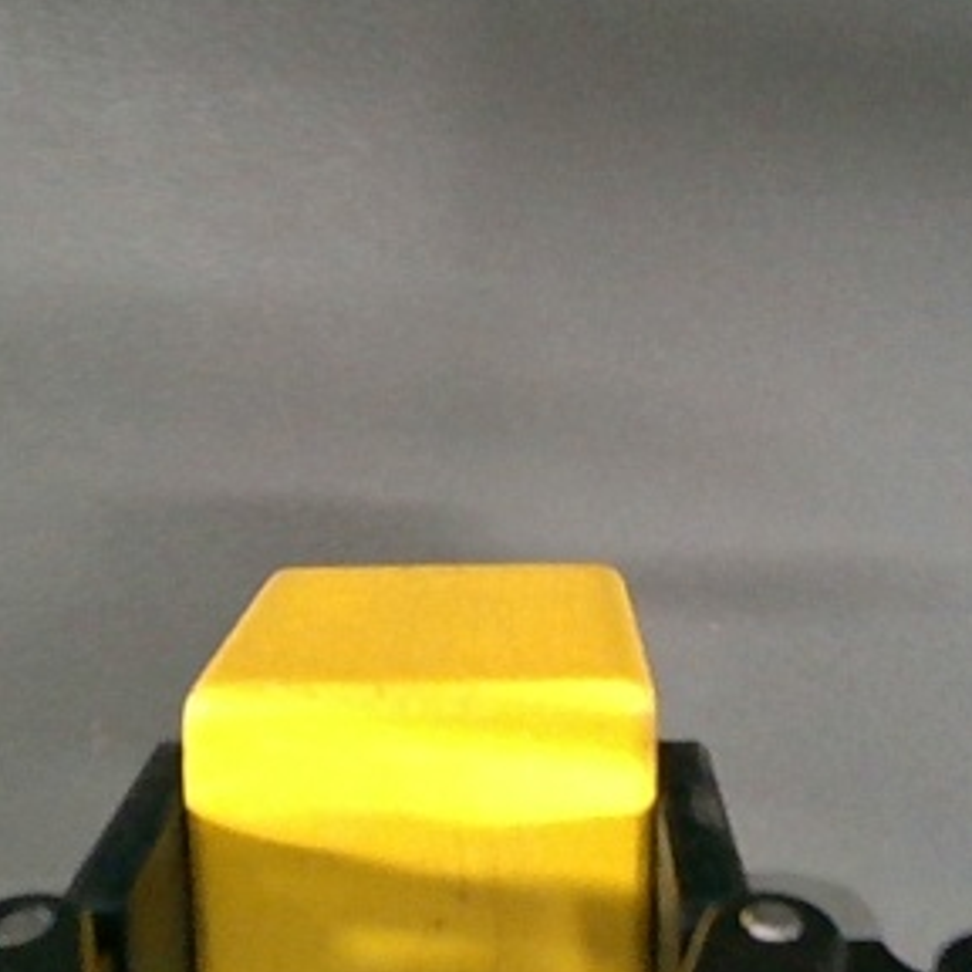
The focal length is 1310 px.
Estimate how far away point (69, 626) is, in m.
0.284
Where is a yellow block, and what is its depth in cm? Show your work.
Position in the image: (423, 747)
Opposite edges: (194, 842), (646, 842)
Size in the image = 646 - 194 = 452 px
Physical size ≈ 4.8 cm
Distance = focal length × physical size / size in the image = 1310 × 4.8 / 452 = 13.9 cm
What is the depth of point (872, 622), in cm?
27.6
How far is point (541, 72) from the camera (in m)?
0.263
